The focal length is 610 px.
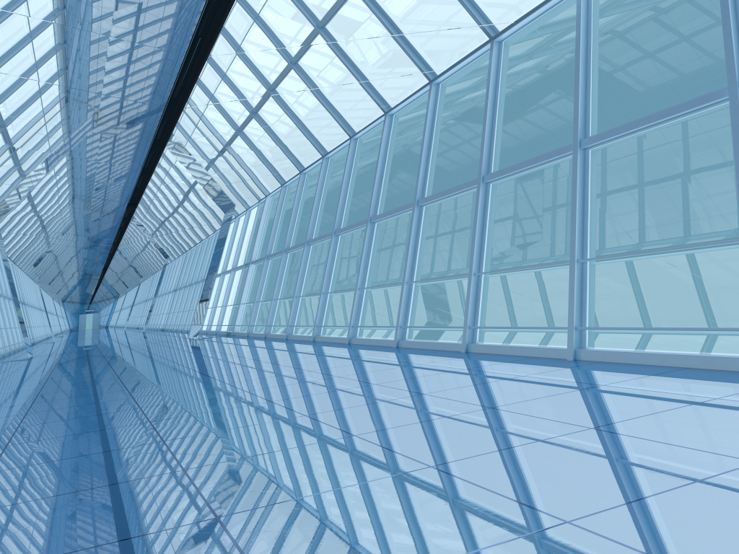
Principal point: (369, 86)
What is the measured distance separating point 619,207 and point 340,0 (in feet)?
155

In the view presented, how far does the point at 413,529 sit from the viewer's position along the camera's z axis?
2177 mm

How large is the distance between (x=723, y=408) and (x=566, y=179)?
45.7 m

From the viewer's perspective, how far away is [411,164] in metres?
39.2

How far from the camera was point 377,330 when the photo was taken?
1225 inches

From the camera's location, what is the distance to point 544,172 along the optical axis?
46180 millimetres

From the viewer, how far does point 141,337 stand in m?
27.6

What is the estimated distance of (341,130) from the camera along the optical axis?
44.6ft

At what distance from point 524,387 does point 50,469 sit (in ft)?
11.0

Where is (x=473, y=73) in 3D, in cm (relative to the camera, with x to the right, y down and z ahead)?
(804, -99, 4741)

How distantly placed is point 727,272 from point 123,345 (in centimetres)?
4693

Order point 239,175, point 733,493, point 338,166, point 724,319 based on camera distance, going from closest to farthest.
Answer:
1. point 733,493
2. point 239,175
3. point 338,166
4. point 724,319

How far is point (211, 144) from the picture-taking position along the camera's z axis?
11.4 m

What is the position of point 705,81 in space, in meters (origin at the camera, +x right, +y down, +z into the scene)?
(29.60, -0.49, 53.84)

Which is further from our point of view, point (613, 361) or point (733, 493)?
point (613, 361)

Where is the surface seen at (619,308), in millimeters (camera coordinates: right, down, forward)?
(18345, 16271, 44825)

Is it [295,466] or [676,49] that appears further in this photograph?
[676,49]

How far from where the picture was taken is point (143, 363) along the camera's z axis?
11342 mm

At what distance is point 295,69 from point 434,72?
3.25 metres

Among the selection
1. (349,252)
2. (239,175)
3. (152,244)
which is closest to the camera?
(239,175)

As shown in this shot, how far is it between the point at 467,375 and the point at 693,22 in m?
57.5

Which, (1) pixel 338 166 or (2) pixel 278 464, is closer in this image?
(2) pixel 278 464

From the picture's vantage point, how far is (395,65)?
9.63 metres
